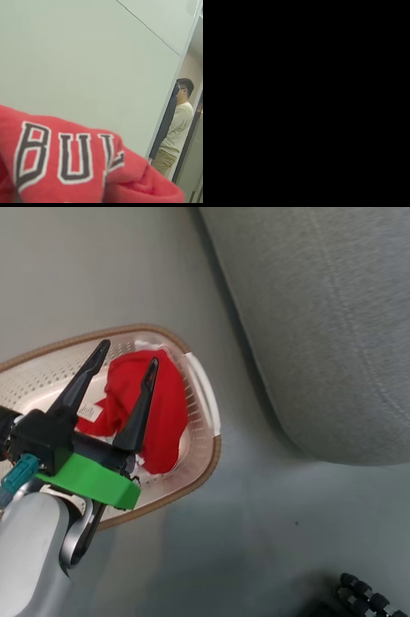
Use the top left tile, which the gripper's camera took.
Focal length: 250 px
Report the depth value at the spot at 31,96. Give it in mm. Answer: Roughly 757 mm.
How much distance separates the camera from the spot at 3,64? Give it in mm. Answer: Roughly 690 mm.
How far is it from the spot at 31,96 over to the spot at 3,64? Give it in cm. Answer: Roughly 12.9 cm.
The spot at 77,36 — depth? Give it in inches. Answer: Roughly 33.7 in.
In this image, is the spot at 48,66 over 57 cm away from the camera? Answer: Yes.
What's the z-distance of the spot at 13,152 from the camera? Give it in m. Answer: Roughly 0.075 m.
